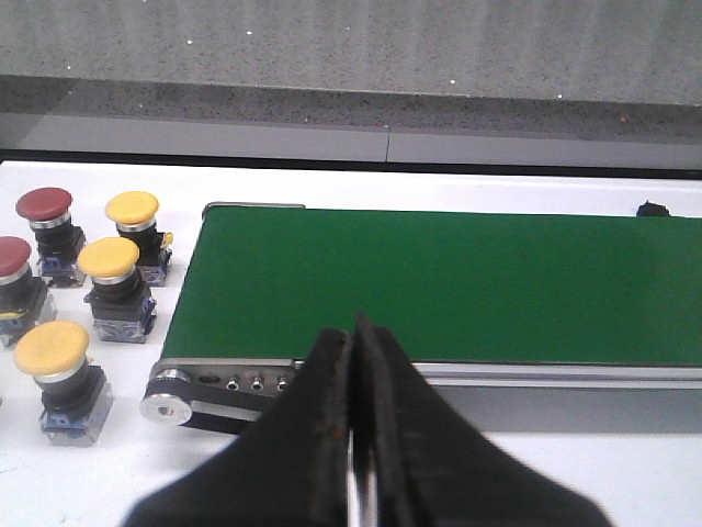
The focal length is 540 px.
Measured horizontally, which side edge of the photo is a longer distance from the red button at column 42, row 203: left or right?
Right.
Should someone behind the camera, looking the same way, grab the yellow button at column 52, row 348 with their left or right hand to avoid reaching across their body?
Left.
